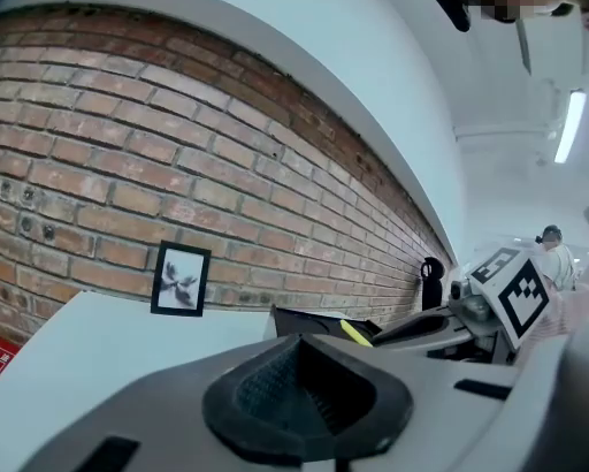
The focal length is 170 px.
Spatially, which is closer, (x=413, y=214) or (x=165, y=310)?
(x=165, y=310)

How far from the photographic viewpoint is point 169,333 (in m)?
0.25

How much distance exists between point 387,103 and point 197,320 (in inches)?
35.85

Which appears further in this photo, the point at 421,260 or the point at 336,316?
the point at 421,260

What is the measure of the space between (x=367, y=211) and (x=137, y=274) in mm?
802

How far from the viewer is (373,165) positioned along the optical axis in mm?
719

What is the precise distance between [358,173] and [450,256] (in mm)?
2305

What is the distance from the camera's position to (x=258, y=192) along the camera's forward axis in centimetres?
44.1

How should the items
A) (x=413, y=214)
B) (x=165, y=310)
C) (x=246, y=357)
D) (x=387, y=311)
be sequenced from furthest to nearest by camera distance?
(x=413, y=214)
(x=387, y=311)
(x=165, y=310)
(x=246, y=357)

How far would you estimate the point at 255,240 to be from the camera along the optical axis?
0.45 meters

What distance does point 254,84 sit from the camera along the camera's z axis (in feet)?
1.30

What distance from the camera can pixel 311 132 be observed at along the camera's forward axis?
1.696 feet

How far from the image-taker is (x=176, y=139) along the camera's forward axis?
31.8 centimetres

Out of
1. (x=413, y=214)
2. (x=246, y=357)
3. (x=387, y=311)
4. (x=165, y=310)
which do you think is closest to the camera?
(x=246, y=357)

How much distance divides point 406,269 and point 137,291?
1.35 metres

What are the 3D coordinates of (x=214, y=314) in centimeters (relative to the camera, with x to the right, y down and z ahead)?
(-19.3, 18.8, 37.3)

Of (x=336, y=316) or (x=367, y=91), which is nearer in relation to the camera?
(x=367, y=91)

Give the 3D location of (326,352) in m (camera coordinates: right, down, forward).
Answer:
(0.016, 0.058, 0.076)

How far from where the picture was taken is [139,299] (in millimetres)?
295

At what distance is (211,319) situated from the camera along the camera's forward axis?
349 millimetres

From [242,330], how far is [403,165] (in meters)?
0.85

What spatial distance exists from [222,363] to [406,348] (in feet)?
0.54

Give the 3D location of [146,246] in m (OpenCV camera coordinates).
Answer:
(-0.315, 0.020, 0.305)
